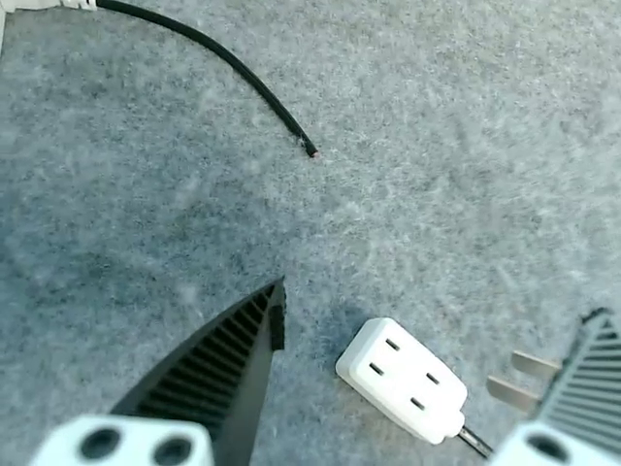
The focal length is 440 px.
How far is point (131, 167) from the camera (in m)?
0.174
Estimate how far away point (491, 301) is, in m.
0.148
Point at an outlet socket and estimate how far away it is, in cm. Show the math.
Location: (403, 380)
Opposite edges: (382, 412), (432, 353)
Span in pixels = √((432 − 382)² + (412 − 353)²) = 77 px
True span ≈ 2.3 cm
Depth = focal length × true span / span in pixels = 440 × 2.3 / 77 = 13.1 cm
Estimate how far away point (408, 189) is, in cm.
16.3
